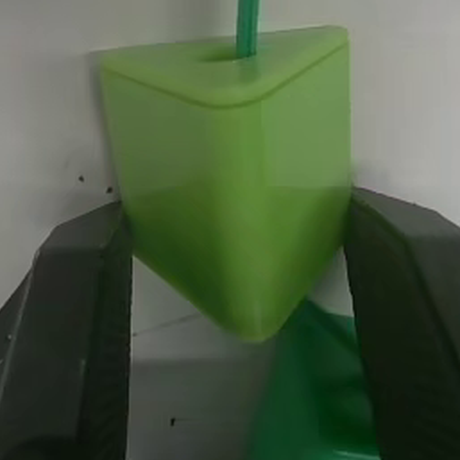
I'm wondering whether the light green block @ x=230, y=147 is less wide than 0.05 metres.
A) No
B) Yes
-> B)
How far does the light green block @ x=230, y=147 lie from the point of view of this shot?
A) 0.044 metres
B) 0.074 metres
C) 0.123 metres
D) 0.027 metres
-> B)
